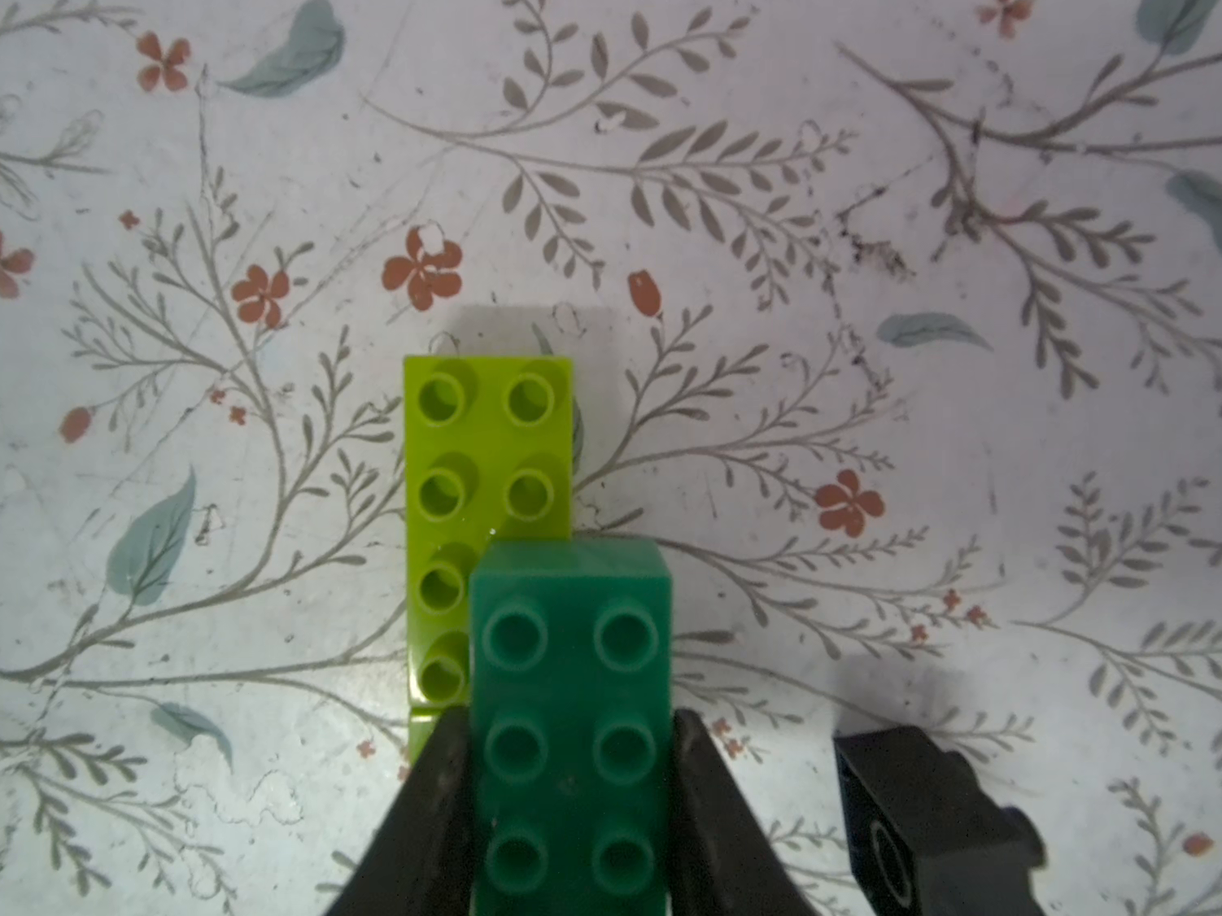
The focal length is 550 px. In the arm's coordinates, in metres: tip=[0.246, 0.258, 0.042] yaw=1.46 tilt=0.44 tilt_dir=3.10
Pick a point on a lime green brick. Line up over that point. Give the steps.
Lime green brick: pixel (485, 446)
Going straight down, the gripper lands at: (574, 744)
Error right in the image ≈ -0.017 m
Error up in the image ≈ 0.048 m
Image right, in the arm's axes = (cos(yaw), sin(yaw)) = (cos(1.46), sin(1.46)) = (0.111, 0.994)
Image up, in the arm's axes = (-sin(yaw), cos(yaw)) = (-0.994, 0.111)
Move = error right · image right + error up · image up = -0.017 · (0.111, 0.994) + 0.048 · (-0.994, 0.111) = (-0.050, -0.012) m
Goal = tip + move = (0.246, 0.258) + (-0.050, -0.012) = (0.196, 0.246) m
Length of the move = √((-0.050)² + (-0.012)²) = 0.051 m
Lined up already (within 0.02 m)? 0.051 ≥ 0.02, so no
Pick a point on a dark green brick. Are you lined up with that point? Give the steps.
Dark green brick: pixel (570, 657)
Going straight down, the gripper lands at: (574, 744)
Error right in the image ≈ 0.000 m
Error up in the image ≈ 0.020 m
Image right, in the arm's axes = (cos(yaw), sin(yaw)) = (cos(1.46), sin(1.46)) = (0.111, 0.994)
Image up, in the arm's axes = (-sin(yaw), cos(yaw)) = (-0.994, 0.111)
Move = error right · image right + error up · image up = 0.000 · (0.111, 0.994) + 0.020 · (-0.994, 0.111) = (-0.020, 0.002) m
Goal = tip + move = (0.246, 0.258) + (-0.020, 0.002) = (0.226, 0.260) m
Length of the move = √((-0.020)² + 0.002²) = 0.02010 m
Lined up (within 0.02 m)? 0.02010 ≥ 0.02, so no
